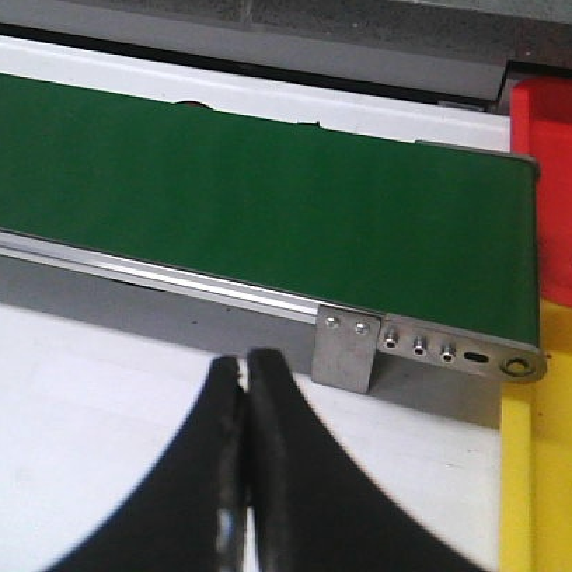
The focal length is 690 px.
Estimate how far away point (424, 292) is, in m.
0.363
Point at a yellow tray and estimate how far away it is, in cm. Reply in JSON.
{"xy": [567, 523], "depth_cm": 34.2}
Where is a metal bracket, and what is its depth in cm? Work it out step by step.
Location: (345, 332)
Endpoints: (315, 343), (373, 355)
Span in pixels = sqrt((373 - 315)^2 + (355 - 343)^2) = 59 px
Actual span: about 3.1 cm
Distance = focal length * actual span / span in pixels = 690 * 3.1 / 59 = 36.3 cm
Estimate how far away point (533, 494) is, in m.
0.353
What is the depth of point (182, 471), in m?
0.078
